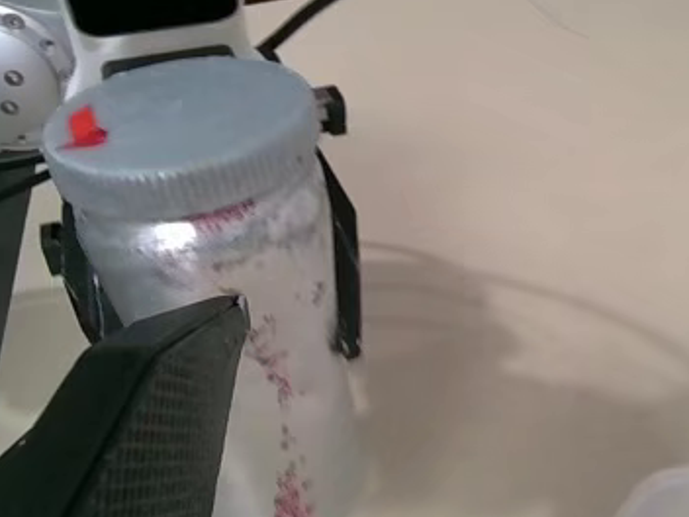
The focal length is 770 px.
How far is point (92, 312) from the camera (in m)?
0.172
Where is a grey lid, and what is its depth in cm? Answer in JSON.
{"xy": [204, 132], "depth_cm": 13.9}
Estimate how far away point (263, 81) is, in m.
0.158
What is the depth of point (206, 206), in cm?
13.4
